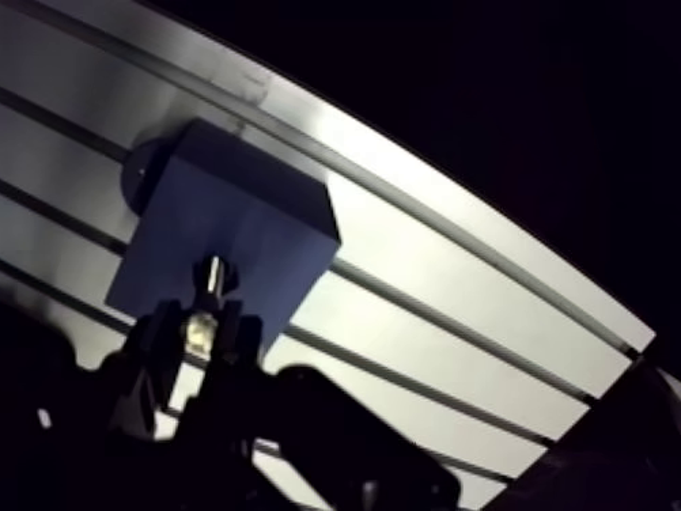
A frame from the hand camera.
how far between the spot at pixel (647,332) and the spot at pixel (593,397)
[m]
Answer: 0.071 m
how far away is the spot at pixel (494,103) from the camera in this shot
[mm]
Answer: 1100 mm
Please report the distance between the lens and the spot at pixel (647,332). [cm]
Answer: 33.9 cm
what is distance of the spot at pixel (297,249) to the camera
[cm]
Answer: 20.4 cm
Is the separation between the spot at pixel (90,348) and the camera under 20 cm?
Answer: No
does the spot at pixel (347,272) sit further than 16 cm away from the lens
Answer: Yes
